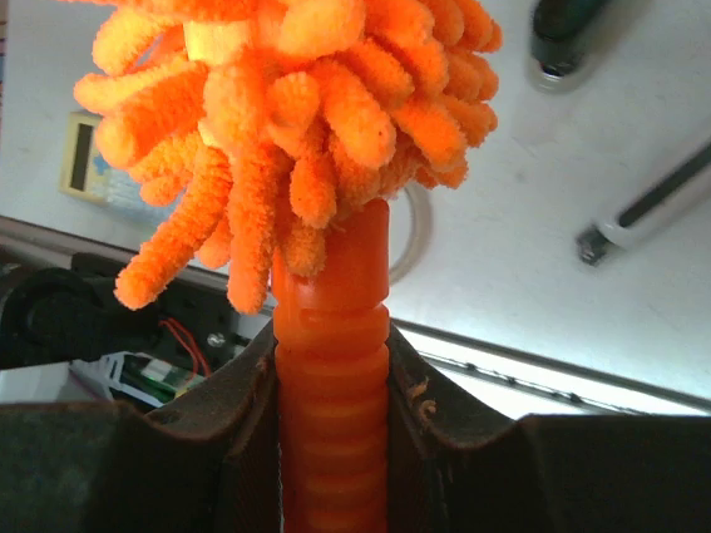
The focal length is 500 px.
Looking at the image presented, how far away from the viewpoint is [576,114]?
0.283 m

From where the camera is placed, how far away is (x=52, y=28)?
0.481 metres

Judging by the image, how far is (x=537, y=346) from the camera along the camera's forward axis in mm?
295

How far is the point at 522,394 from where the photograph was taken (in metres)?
0.299

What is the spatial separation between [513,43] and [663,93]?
86mm

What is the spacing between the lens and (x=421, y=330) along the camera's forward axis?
0.326m

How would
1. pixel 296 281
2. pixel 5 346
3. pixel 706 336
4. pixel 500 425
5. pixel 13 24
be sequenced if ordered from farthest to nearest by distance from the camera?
pixel 13 24, pixel 5 346, pixel 706 336, pixel 296 281, pixel 500 425

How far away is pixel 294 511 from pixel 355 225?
2.41 inches

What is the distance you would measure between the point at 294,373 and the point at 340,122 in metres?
0.051

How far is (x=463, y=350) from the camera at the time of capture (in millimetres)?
312

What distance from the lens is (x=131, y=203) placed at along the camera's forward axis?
416 millimetres

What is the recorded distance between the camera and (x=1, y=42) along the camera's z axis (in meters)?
0.564

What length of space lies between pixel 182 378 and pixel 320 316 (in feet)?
1.120

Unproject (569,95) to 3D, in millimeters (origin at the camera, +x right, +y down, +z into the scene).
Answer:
(121, -96, 284)

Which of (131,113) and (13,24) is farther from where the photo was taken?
(13,24)

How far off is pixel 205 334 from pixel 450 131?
0.345 m

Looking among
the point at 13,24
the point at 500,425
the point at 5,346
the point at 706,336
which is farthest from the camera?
the point at 13,24

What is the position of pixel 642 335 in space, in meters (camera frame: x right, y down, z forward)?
(0.156, 0.038, 0.272)

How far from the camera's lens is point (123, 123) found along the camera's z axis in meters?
0.072

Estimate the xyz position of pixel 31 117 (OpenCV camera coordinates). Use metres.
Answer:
(-0.333, -0.153, 0.500)

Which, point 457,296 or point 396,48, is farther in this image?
point 457,296

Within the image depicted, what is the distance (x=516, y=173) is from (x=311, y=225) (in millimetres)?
243

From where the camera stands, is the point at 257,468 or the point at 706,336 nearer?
the point at 257,468
